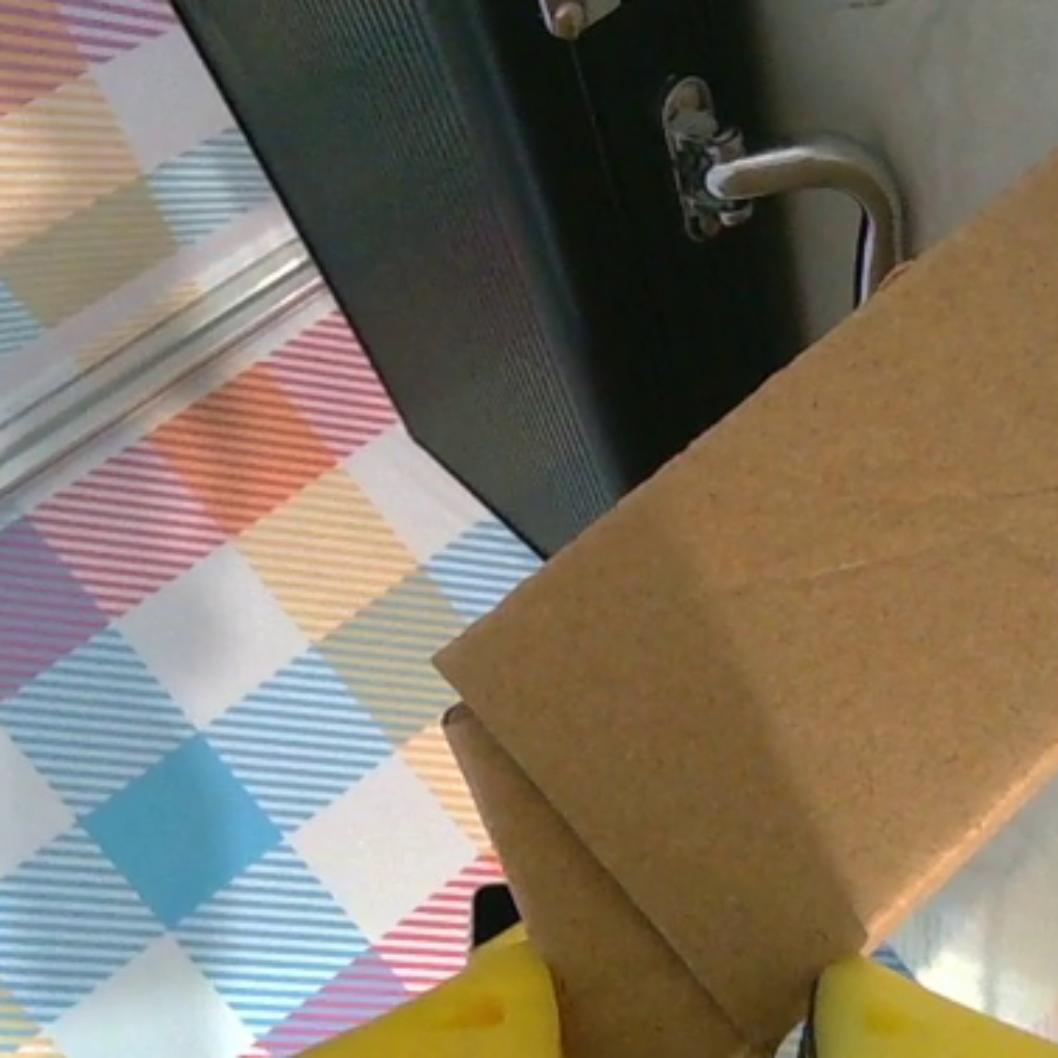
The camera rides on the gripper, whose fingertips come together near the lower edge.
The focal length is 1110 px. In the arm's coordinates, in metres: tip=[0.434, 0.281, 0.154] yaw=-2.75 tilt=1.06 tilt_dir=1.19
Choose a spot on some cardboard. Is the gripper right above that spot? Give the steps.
Cardboard: at (792, 680)
Where the gripper would land: (689, 1017)
Gap right in the picture ≈ -0.015 m (measured parallel to the ground, though from here the point appears right of the landing spot)
Gap up in the picture ≈ 0.008 m
Picture right, in the arm's axes = (cos(yaw), sin(yaw)) = (cos(-2.75), sin(-2.75)) = (-0.924, -0.382)
Picture up, in the arm's axes = (-sin(yaw), cos(yaw)) = (0.382, -0.924)
Move = gap right × picture right + gap up × picture up = -0.015 × (-0.924, -0.382) + 0.008 × (0.382, -0.924) = (0.017, -0.002) m
New position = tip + move = (0.434, 0.281) + (0.017, -0.002) = (0.451, 0.279) m
Distance to move = √(0.017² + (-0.002)²) = 0.017 m
Lined up (within 0.02 m)? 0.017 < 0.02, so yes
